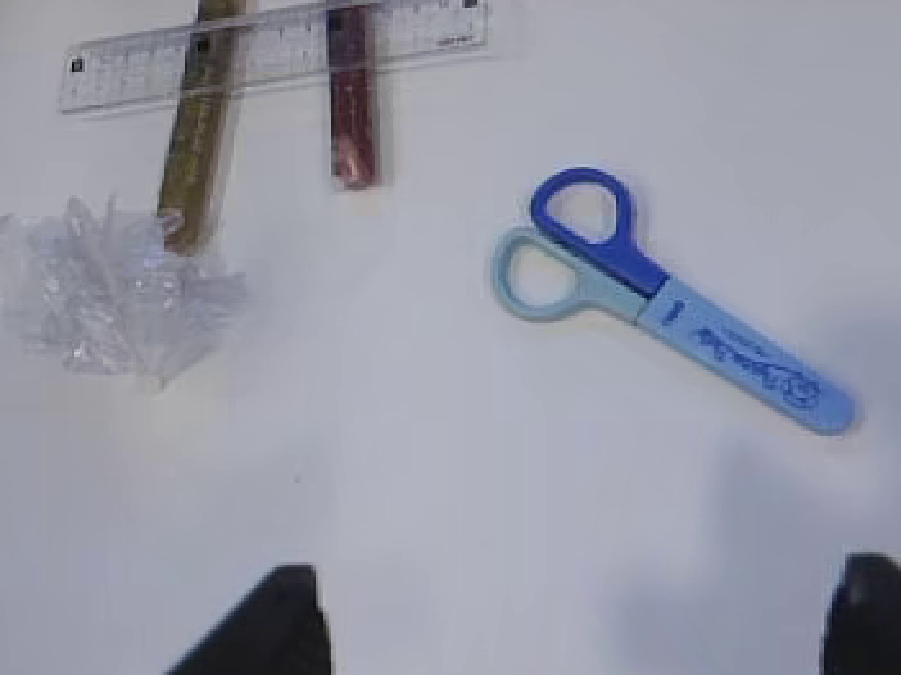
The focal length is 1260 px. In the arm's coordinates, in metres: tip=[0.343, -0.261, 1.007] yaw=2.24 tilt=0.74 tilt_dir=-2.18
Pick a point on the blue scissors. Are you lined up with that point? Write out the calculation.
Blue scissors: at (622, 283)
Where the gripper would land if it went straight down: (771, 655)
Error right in the picture ≈ -0.039 m
Error up in the picture ≈ 0.110 m
Picture right, in the arm's axes = (cos(yaw), sin(yaw)) = (cos(2.24), sin(2.24)) = (-0.620, 0.784)
Picture up, in the arm's axes = (-sin(yaw), cos(yaw)) = (-0.784, -0.620)
Move = error right * picture right + error up * picture up = -0.039 * (-0.620, 0.784) + 0.110 * (-0.784, -0.620) = (-0.062, -0.099) m
New position = tip + move = (0.343, -0.261) + (-0.062, -0.099) = (0.281, -0.360) m
Length of the move = sqrt((-0.062)^2 + (-0.099)^2) = 0.117 m
Lined up (within 0.02 m)? 0.117 >= 0.02, so no
